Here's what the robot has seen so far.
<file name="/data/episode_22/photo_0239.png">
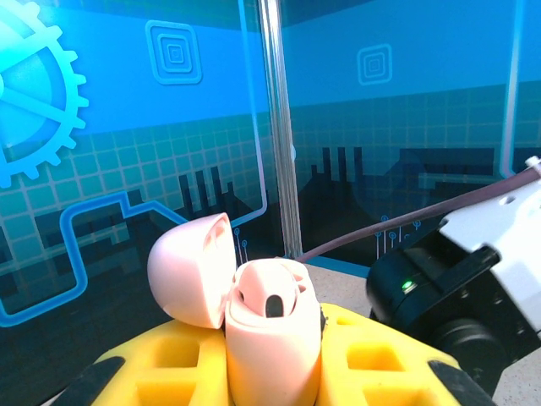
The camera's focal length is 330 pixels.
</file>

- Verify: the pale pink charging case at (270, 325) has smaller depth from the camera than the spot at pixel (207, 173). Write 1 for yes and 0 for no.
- 1
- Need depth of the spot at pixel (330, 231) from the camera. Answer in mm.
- About 893 mm
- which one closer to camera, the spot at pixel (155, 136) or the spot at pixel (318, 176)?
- The spot at pixel (155, 136)
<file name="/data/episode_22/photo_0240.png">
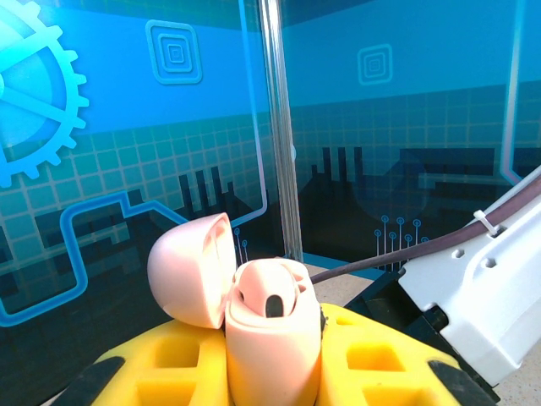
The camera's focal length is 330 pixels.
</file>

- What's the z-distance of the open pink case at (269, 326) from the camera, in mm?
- About 61 mm
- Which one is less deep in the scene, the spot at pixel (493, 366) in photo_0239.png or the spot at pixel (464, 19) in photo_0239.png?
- The spot at pixel (493, 366) in photo_0239.png
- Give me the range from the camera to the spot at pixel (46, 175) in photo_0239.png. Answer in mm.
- About 505 mm
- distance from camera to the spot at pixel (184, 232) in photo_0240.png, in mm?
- About 74 mm
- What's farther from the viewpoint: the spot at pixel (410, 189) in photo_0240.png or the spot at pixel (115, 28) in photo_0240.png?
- The spot at pixel (410, 189) in photo_0240.png
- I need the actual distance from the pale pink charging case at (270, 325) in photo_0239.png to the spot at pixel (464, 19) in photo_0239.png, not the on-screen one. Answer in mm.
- About 706 mm
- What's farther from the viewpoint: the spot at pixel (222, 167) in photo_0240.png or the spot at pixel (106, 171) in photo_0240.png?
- The spot at pixel (222, 167) in photo_0240.png
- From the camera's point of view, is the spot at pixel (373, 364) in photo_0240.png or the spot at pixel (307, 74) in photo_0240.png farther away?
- The spot at pixel (307, 74) in photo_0240.png
